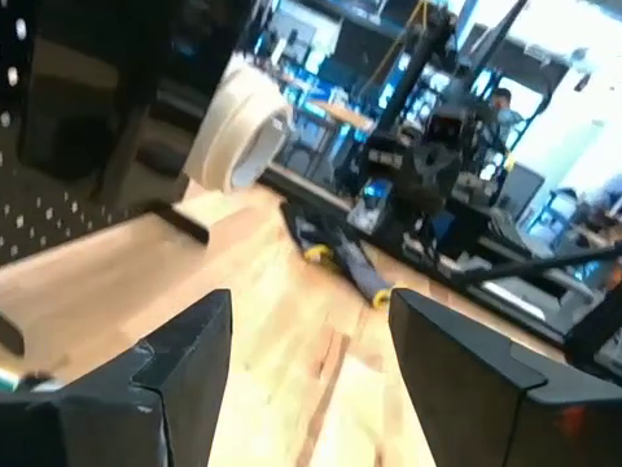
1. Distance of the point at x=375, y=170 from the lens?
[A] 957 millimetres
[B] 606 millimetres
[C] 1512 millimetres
B
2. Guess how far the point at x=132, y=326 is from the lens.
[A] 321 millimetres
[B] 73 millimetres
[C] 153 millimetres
A
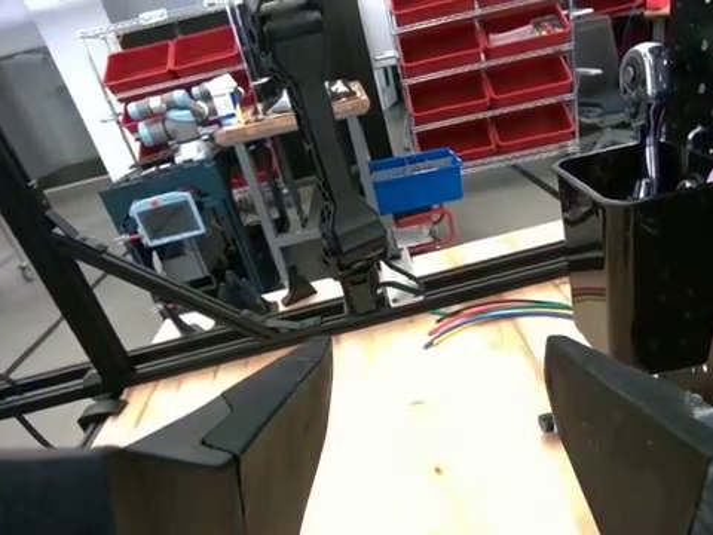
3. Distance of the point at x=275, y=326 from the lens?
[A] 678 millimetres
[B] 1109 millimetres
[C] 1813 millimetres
A
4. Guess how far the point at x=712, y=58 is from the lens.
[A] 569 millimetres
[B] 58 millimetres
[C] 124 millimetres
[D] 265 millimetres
D
